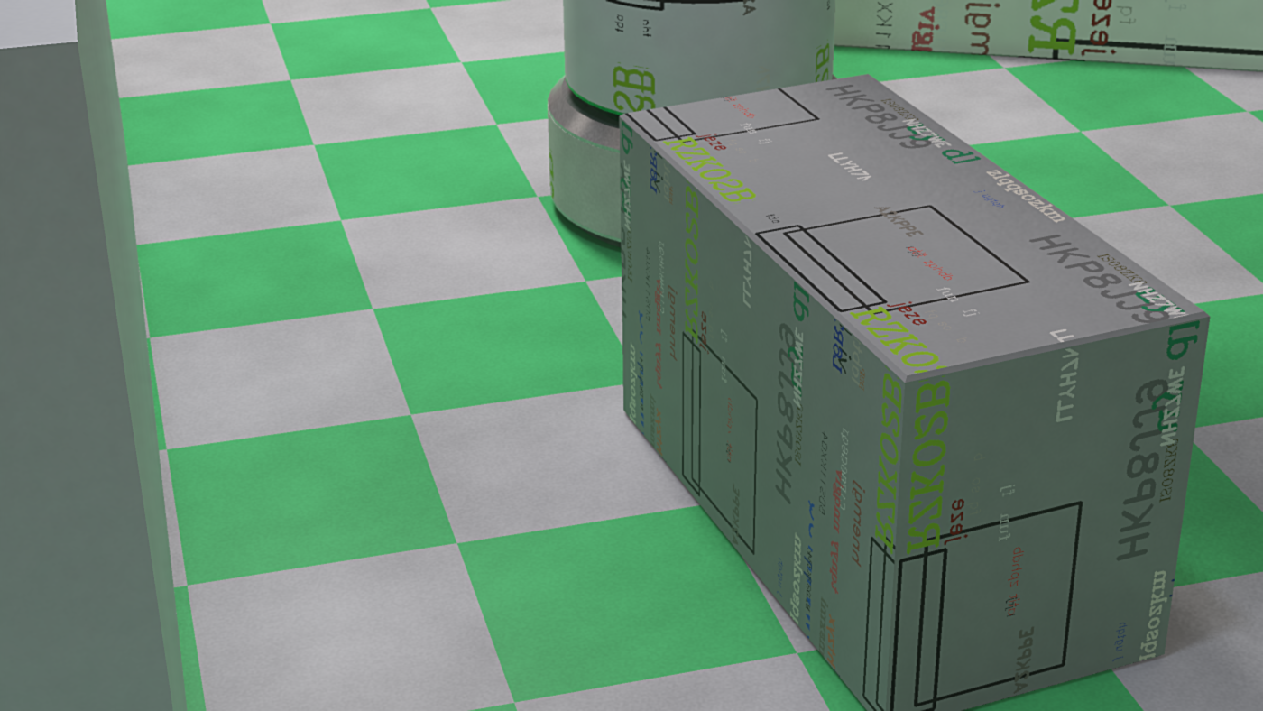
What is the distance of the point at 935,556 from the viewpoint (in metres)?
0.378

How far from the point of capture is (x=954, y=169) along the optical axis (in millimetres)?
434

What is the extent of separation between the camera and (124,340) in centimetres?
27.7

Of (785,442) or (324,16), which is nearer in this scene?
(785,442)

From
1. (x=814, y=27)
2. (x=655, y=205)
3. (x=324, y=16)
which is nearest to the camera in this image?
(x=655, y=205)

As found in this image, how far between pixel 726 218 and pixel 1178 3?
323mm

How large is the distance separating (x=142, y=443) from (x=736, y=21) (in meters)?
0.276

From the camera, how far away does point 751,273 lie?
16.17 inches

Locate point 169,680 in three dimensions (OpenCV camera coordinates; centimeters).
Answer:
(-6.1, 4.3, 27.8)

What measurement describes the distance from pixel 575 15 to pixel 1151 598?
0.779ft

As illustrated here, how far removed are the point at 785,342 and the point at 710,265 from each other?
0.115 ft

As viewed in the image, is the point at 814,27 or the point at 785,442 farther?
the point at 814,27

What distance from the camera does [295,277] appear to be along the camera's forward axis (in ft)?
1.853

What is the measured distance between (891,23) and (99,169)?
480 millimetres

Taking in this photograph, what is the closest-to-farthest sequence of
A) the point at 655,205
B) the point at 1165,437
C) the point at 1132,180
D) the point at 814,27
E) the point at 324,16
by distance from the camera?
the point at 1165,437, the point at 655,205, the point at 814,27, the point at 1132,180, the point at 324,16

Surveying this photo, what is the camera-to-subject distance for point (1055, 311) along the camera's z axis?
378mm

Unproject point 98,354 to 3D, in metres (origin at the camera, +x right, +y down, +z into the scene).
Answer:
(-0.063, 0.000, 0.251)

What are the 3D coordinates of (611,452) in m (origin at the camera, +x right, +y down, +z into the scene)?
(-0.005, 0.022, 0.484)

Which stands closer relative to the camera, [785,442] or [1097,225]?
[785,442]

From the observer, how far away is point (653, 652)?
0.416m

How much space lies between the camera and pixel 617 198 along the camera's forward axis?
1.860ft

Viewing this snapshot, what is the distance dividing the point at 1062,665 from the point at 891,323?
0.261 feet

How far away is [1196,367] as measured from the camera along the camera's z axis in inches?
15.03
